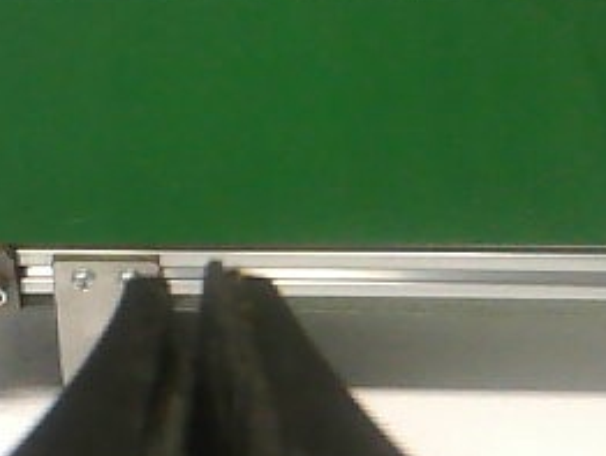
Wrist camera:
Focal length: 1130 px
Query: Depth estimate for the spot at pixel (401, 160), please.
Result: 15.3 inches
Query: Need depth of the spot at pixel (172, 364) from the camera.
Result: 4.2 inches
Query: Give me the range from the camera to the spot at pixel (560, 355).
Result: 16.7 inches
